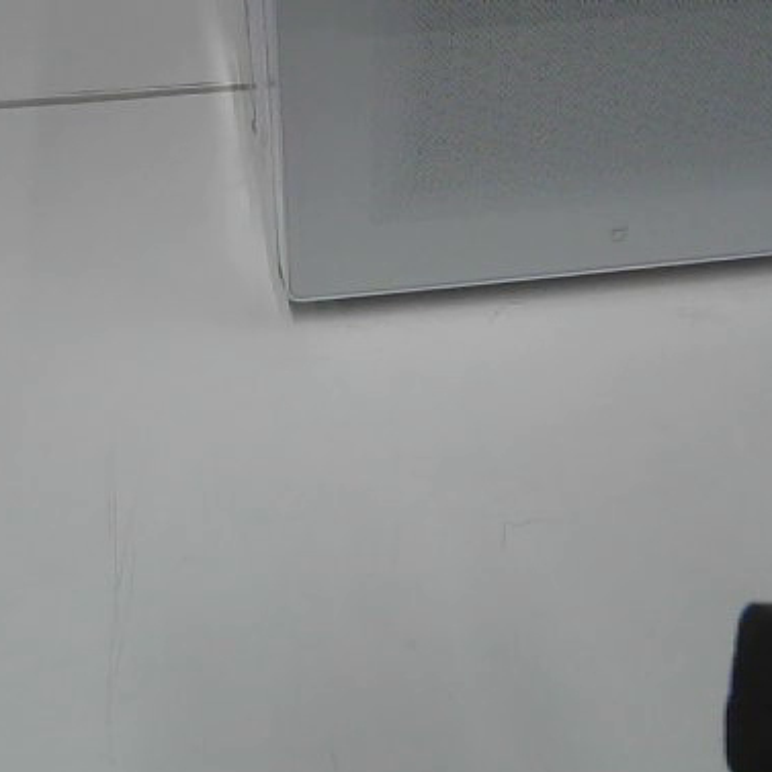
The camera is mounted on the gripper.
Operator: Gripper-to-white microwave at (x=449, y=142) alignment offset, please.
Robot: Jog 0.061 metres right and 0.038 metres up.
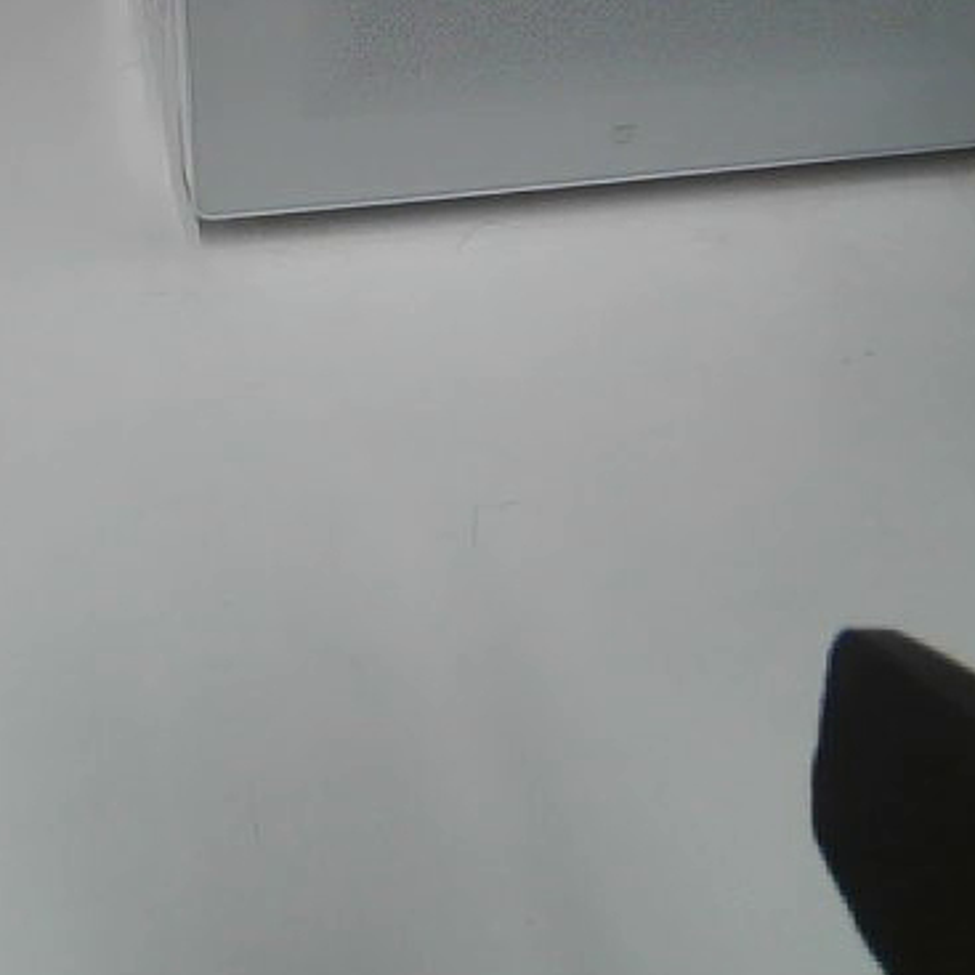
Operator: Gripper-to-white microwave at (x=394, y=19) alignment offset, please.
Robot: Jog 0.038 metres right and 0.041 metres up.
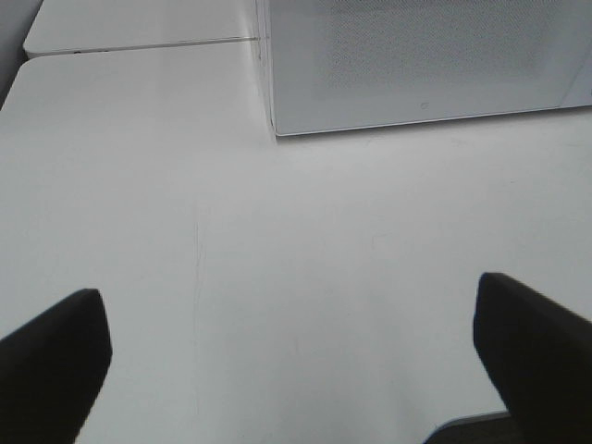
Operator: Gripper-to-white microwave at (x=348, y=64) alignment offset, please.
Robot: Jog 0.058 metres right and 0.039 metres up.
